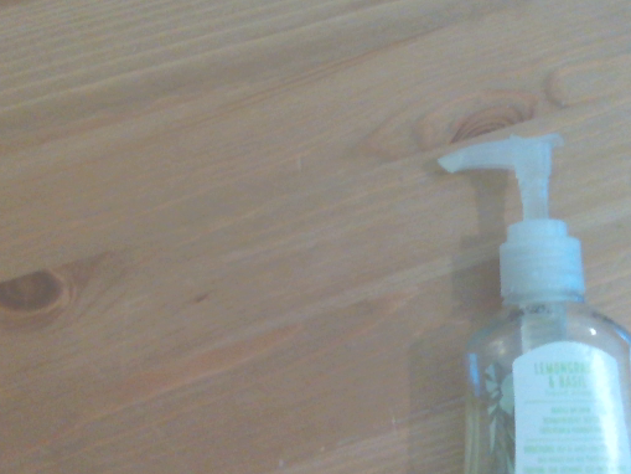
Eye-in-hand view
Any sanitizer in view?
yes
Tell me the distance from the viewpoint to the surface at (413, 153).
About 287 mm.
